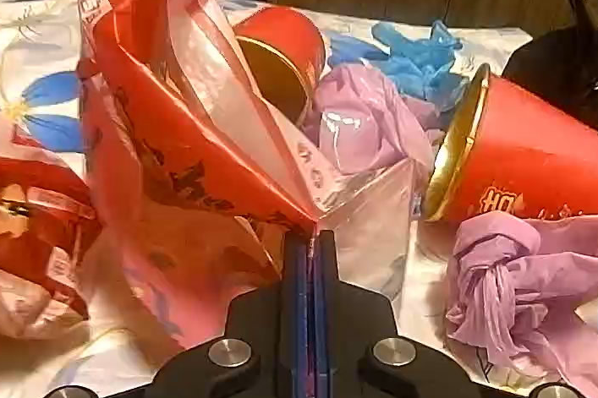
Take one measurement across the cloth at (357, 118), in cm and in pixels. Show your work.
Physical size ~ 4.7 cm
Opposite edges: (313, 114), (424, 126)
Size in the image = sqrt((424 - 313)**2 + (126 - 114)**2) = 112 px
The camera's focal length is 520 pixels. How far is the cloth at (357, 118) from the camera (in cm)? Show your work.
Depth = focal length * physical size / size in the image = 520 * 4.7 / 112 = 21.8 cm
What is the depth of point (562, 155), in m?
0.19
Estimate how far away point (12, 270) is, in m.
0.12
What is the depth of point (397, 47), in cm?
35.4
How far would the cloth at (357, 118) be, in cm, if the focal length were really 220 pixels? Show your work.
Depth = focal length * physical size / size in the image = 220 * 4.7 / 112 = 9.2 cm
